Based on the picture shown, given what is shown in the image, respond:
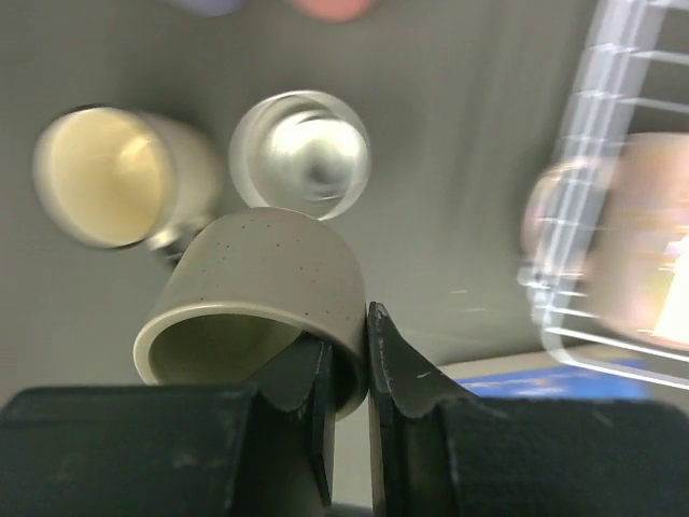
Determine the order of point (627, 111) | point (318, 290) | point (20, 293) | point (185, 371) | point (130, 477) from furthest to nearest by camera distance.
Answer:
point (20, 293) → point (627, 111) → point (185, 371) → point (318, 290) → point (130, 477)

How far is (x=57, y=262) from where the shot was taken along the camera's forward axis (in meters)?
0.375

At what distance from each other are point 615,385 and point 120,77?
1.489 ft

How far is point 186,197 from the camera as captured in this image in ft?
0.916

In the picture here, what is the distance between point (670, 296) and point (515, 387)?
5.22 inches

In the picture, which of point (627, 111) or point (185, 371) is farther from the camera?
point (627, 111)

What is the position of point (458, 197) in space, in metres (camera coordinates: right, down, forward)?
(0.084, -0.048, 0.325)

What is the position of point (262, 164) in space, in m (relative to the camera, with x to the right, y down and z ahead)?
(-0.060, -0.064, 0.285)

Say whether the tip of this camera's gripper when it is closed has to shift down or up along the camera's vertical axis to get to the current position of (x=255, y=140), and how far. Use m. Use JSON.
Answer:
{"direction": "up", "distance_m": 0.094}

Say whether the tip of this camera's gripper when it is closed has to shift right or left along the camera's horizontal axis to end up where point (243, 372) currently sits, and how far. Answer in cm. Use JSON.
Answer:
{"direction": "left", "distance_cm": 3.9}

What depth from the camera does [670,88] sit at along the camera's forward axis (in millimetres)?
293

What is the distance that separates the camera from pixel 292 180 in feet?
1.102

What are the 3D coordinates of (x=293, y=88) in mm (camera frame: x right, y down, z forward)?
(-43, -130, 320)

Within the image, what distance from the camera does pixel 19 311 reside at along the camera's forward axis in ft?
1.284

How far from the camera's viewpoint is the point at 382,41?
1.003 ft

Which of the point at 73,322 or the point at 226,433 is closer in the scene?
the point at 226,433

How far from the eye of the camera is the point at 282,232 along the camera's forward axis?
0.123 m

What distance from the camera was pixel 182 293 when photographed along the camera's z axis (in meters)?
0.106

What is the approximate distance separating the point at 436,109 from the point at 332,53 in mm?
88

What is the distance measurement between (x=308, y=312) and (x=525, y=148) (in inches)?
10.58

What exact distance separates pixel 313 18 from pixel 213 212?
0.169 meters

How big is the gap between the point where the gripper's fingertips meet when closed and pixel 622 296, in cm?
18.7

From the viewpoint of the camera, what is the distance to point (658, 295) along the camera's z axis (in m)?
0.233

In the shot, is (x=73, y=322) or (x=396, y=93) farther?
(x=73, y=322)

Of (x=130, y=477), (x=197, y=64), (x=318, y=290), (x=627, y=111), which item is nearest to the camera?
(x=130, y=477)

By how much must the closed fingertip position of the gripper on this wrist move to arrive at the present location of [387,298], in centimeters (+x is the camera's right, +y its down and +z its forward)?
(3.0, 1.4, 20.1)

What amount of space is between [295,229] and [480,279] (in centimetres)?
24.6
